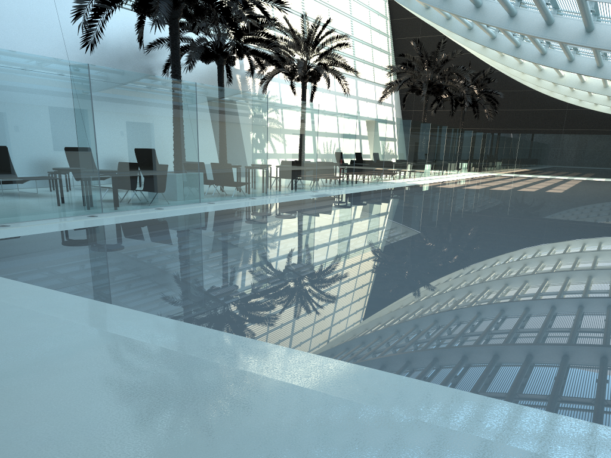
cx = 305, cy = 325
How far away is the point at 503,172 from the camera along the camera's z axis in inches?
1419

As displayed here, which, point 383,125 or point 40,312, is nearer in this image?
point 40,312

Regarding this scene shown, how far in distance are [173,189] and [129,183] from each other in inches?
49.7

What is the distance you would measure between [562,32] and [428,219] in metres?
6.50

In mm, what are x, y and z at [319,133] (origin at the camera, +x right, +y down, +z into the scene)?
(449, -6154, 16676)

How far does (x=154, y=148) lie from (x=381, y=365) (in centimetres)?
925

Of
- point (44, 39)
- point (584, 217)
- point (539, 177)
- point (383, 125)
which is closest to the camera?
point (584, 217)

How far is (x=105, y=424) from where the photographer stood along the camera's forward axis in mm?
2606

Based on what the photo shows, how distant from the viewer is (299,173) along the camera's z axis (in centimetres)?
1611

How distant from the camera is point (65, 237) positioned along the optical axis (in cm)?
781

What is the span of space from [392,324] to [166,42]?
17628mm

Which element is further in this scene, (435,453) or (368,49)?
(368,49)

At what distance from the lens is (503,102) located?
36103 mm

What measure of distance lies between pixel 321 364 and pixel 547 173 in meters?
36.6

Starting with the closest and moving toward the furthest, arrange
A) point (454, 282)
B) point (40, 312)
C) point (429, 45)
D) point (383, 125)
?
point (40, 312) → point (454, 282) → point (383, 125) → point (429, 45)

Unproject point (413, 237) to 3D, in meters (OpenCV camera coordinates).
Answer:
(1.82, -1.49, 8.79)

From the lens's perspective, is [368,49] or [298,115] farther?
[368,49]

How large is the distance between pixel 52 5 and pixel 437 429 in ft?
60.5

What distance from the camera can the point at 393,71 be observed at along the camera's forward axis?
27.1 m

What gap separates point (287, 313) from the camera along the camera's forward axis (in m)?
4.58

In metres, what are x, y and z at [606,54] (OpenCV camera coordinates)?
(10.06, -9.07, 17.39)

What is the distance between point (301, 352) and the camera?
12.1 ft

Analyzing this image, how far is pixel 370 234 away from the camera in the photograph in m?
8.95
